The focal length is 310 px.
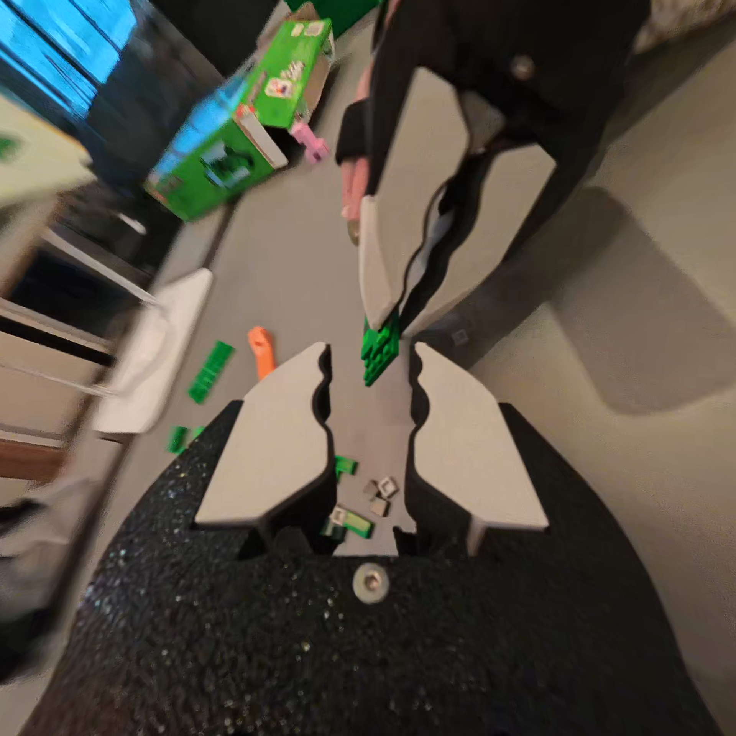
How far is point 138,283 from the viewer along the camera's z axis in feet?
10.167

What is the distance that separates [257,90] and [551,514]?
54.0 cm

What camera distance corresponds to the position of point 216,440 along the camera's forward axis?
8.0 cm

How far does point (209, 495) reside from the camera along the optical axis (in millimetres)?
67

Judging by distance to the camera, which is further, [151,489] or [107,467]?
[107,467]

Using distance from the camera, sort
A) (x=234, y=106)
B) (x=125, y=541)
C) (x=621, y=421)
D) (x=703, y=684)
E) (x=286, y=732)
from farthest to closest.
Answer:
1. (x=234, y=106)
2. (x=621, y=421)
3. (x=703, y=684)
4. (x=125, y=541)
5. (x=286, y=732)

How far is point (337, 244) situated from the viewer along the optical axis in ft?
0.929

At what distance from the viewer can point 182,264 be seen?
507mm

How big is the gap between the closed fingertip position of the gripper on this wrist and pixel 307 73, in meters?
0.462

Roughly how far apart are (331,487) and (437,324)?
5.38 inches

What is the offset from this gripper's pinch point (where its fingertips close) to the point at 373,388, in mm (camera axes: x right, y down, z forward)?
(3, 22, 52)

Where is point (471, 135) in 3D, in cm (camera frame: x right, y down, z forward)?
(3.9, -8.8, 11.6)

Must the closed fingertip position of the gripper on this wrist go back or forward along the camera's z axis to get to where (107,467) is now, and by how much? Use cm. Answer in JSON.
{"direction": "forward", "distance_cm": 21.8}

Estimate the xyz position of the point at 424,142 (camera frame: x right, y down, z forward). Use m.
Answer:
(0.021, -0.084, 0.115)

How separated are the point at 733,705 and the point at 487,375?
12.2cm

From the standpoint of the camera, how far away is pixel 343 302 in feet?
0.806

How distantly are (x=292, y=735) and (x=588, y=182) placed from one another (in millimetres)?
240

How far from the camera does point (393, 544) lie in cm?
15.1

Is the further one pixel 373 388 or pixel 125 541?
pixel 373 388

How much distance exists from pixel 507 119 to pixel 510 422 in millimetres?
124

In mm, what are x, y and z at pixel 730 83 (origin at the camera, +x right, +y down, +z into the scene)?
(180, -141, 153)

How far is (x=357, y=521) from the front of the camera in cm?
16.2

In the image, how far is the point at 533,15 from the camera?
0.338ft

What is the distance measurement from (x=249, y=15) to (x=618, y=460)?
192.3 centimetres

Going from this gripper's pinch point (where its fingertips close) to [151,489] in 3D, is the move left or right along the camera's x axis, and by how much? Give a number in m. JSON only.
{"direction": "left", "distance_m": 0.048}

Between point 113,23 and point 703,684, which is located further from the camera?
point 113,23

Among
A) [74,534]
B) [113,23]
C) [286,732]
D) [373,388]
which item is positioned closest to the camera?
[286,732]
